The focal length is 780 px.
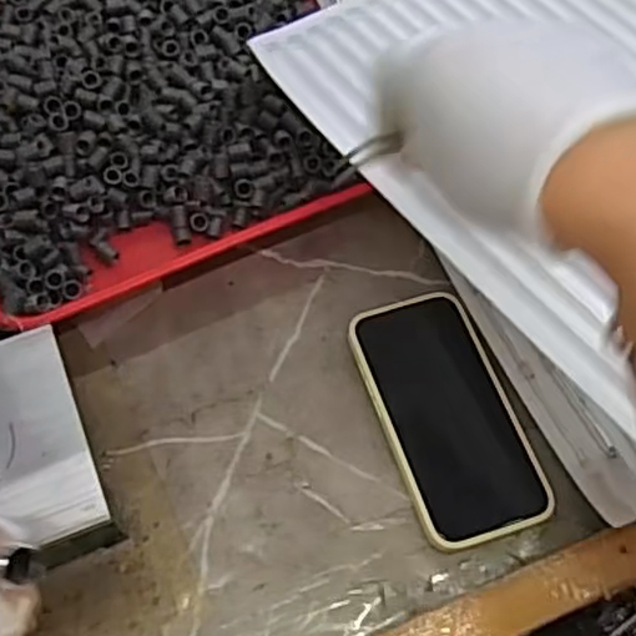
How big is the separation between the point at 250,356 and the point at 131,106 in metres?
0.187

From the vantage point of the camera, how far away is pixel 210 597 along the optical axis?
0.428 meters

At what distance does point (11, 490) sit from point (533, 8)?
1.455ft

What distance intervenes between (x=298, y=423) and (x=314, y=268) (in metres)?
0.107

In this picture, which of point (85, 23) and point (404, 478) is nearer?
point (404, 478)

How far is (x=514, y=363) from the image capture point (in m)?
0.479

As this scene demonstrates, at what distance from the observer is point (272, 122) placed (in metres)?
0.532

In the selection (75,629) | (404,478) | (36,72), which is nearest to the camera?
(75,629)

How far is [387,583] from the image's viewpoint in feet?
1.445

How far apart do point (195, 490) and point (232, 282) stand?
0.140m

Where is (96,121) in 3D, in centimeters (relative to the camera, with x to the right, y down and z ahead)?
(-14.7, -13.1, 50.5)

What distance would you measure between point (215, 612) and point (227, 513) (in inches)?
2.12

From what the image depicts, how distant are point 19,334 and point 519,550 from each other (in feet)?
1.018

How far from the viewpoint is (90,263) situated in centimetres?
50.0

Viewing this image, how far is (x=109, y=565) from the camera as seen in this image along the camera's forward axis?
0.431 metres

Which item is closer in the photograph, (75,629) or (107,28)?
(75,629)

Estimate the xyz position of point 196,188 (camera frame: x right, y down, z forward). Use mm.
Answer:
(-81, -86, 511)

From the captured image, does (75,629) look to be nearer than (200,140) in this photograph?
Yes

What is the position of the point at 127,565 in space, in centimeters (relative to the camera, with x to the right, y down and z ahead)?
(-10.6, 13.7, 43.1)

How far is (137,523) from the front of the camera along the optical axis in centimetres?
44.2

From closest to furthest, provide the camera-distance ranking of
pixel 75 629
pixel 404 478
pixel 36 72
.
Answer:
pixel 75 629
pixel 404 478
pixel 36 72

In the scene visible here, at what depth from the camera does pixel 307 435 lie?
47.5 centimetres

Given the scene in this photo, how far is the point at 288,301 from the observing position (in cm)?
51.5
